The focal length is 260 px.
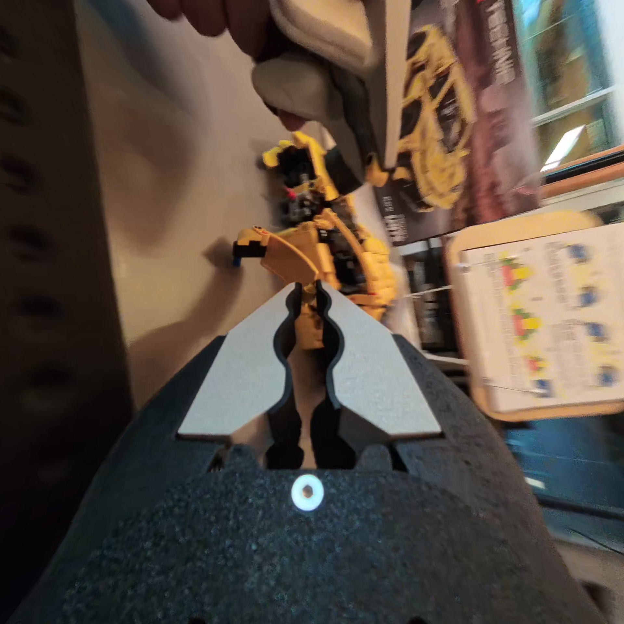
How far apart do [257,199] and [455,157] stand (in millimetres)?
437

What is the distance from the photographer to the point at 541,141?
11.052ft

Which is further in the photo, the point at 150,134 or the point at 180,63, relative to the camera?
the point at 180,63

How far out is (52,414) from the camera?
0.079 metres

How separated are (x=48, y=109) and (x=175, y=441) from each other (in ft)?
0.399

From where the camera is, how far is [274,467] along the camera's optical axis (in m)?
0.181

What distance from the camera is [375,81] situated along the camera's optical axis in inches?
4.61

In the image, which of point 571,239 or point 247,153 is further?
point 571,239

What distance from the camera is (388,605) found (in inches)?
1.48

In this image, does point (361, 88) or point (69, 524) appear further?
point (361, 88)

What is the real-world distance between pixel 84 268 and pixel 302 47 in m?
0.151

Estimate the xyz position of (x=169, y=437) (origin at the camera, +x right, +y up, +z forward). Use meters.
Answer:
(-0.034, -0.030, 0.063)

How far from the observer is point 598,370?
0.429m

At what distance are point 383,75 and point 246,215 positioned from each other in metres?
0.121

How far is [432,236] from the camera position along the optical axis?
0.513 meters

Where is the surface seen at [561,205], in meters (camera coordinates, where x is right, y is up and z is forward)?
(2.963, 1.262, 3.113)

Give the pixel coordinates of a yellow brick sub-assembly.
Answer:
(314, 263)

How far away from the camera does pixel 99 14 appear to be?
0.418 feet
